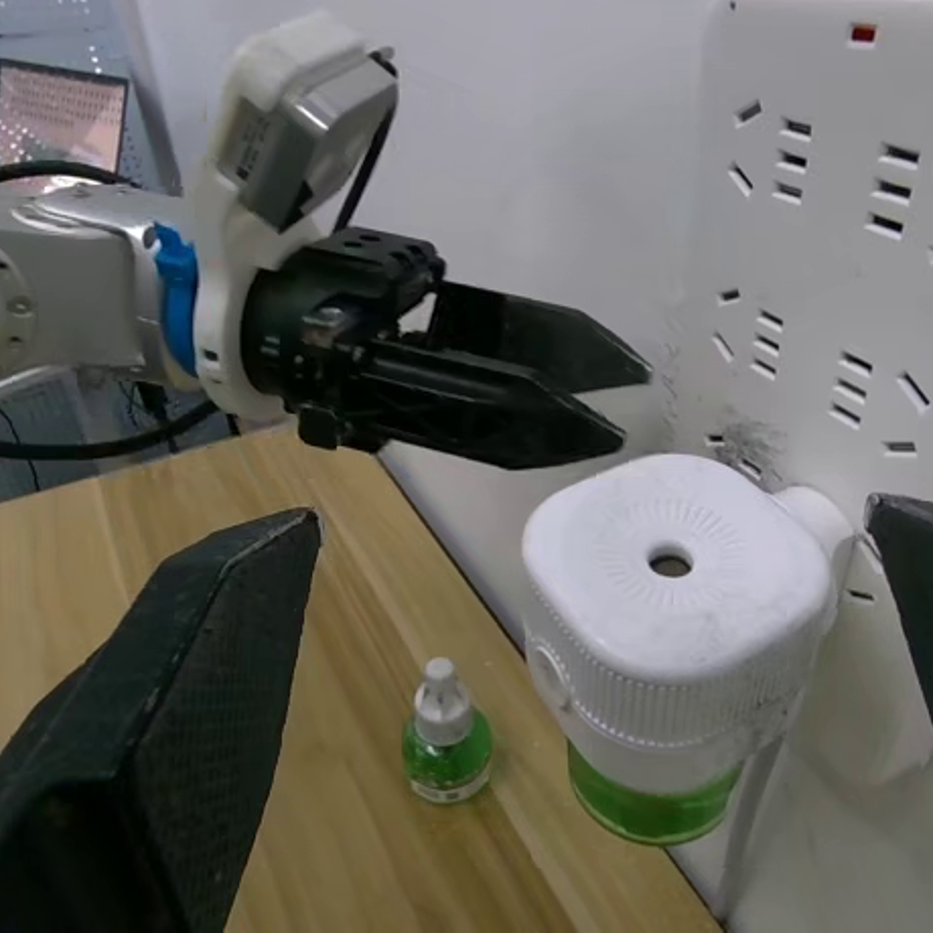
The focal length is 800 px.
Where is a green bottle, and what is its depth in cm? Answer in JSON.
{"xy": [447, 731], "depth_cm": 35.3}
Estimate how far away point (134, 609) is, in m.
0.07
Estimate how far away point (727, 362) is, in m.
0.19
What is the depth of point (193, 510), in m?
0.59
